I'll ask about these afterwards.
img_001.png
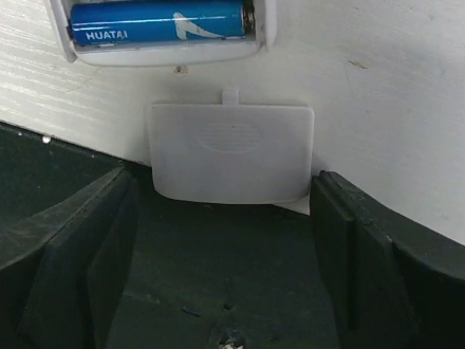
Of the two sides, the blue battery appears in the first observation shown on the left.
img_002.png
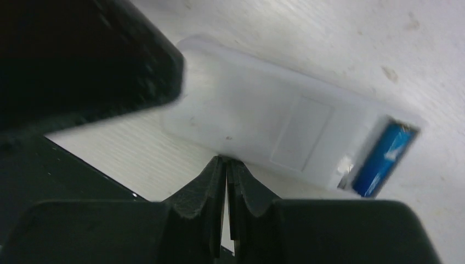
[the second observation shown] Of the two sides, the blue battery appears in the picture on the right.
